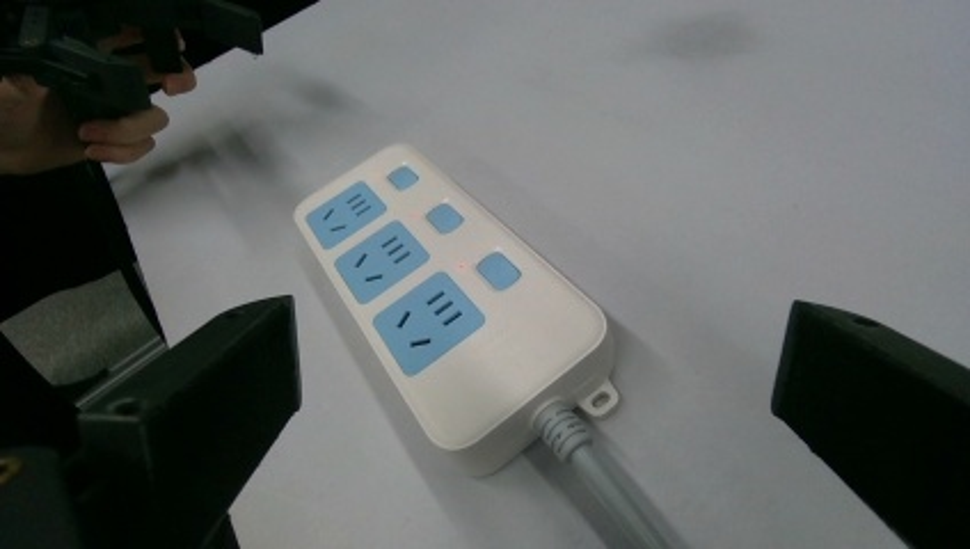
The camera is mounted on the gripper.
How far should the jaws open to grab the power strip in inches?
~2.7 inches.
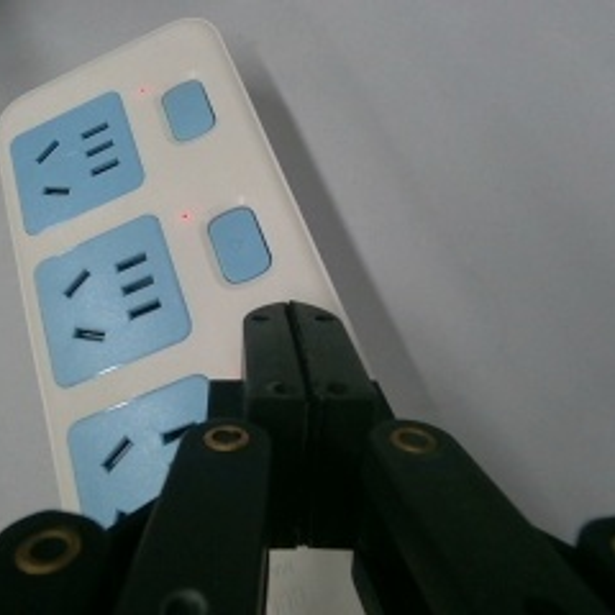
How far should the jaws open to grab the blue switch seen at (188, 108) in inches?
~0.4 inches.
